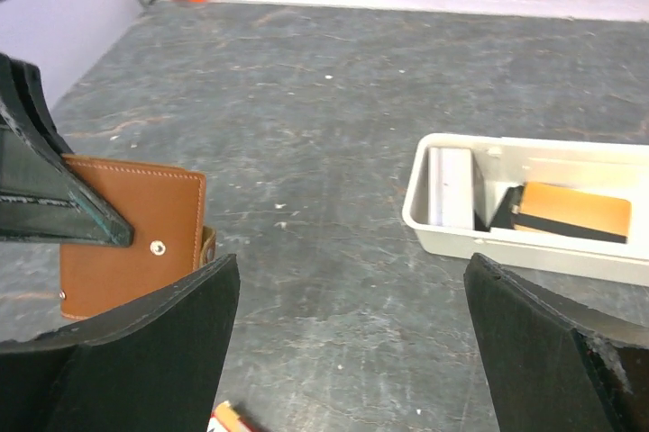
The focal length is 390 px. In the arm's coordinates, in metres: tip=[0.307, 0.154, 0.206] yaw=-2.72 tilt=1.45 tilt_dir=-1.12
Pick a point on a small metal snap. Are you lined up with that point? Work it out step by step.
Small metal snap: pixel (157, 247)
Where the gripper would land if lowered straight down: (407, 364)
Gap right in the image ≈ -0.140 m
Gap up in the image ≈ 0.049 m
Image right, in the arm's axes = (cos(yaw), sin(yaw)) = (cos(-2.72), sin(-2.72)) = (-0.912, -0.409)
Image up, in the arm's axes = (-sin(yaw), cos(yaw)) = (0.409, -0.912)
Move = gap right × image right + gap up × image up = -0.140 × (-0.912, -0.409) + 0.049 × (0.409, -0.912) = (0.148, 0.013) m
Target = tip + move = (0.307, 0.154) + (0.148, 0.013) = (0.455, 0.167) m
Distance to move = √(0.148² + 0.013²) = 0.149 m
Lined up (within 0.02 m)? 0.149 ≥ 0.02, so no
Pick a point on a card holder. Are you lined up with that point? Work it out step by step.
Card holder: pixel (154, 193)
Where the gripper would land if lowered straight down: (407, 364)
Gap right in the image ≈ -0.135 m
Gap up in the image ≈ 0.075 m
Image right, in the arm's axes = (cos(yaw), sin(yaw)) = (cos(-2.72), sin(-2.72)) = (-0.912, -0.409)
Image up, in the arm's axes = (-sin(yaw), cos(yaw)) = (0.409, -0.912)
Move = gap right × image right + gap up × image up = -0.135 × (-0.912, -0.409) + 0.075 × (0.409, -0.912) = (0.154, -0.013) m
Target = tip + move = (0.307, 0.154) + (0.154, -0.013) = (0.461, 0.141) m
Distance to move = √(0.154² + (-0.013)²) = 0.155 m
Lined up (within 0.02 m)? 0.155 ≥ 0.02, so no
